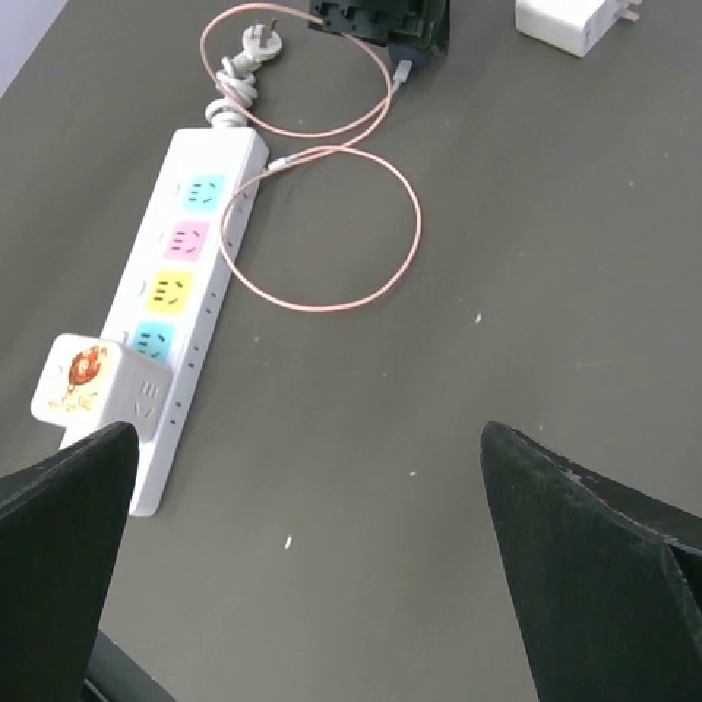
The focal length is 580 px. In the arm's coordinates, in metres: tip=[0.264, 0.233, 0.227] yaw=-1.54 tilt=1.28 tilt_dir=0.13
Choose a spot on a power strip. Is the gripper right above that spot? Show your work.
Power strip: pixel (145, 357)
Going straight down, the gripper lands at: (432, 523)
Error right in the picture ~ -0.167 m
Error up in the picture ~ 0.102 m
Picture right, in the arm's axes = (cos(yaw), sin(yaw)) = (cos(-1.54), sin(-1.54)) = (0.031, -1.000)
Picture up, in the arm's axes = (-sin(yaw), cos(yaw)) = (1.000, 0.031)
Move = error right * picture right + error up * picture up = -0.167 * (0.031, -1.000) + 0.102 * (1.000, 0.031) = (0.097, 0.170) m
Target = tip + move = (0.264, 0.233) + (0.097, 0.170) = (0.361, 0.403) m
Distance to move = sqrt(0.097**2 + 0.170**2) = 0.196 m
Lined up (within 0.02 m)? 0.196 >= 0.02, so no
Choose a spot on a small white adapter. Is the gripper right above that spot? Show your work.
Small white adapter: pixel (572, 25)
Going straight down, the gripper lands at: (432, 523)
Error right in the picture ~ 0.125 m
Error up in the picture ~ 0.315 m
Picture right, in the arm's axes = (cos(yaw), sin(yaw)) = (cos(-1.54), sin(-1.54)) = (0.031, -1.000)
Picture up, in the arm's axes = (-sin(yaw), cos(yaw)) = (1.000, 0.031)
Move = error right * picture right + error up * picture up = 0.125 * (0.031, -1.000) + 0.315 * (1.000, 0.031) = (0.319, -0.115) m
Target = tip + move = (0.264, 0.233) + (0.319, -0.115) = (0.583, 0.118) m
Distance to move = sqrt(0.319**2 + (-0.115)**2) = 0.339 m
Lined up (within 0.02 m)? 0.339 >= 0.02, so no
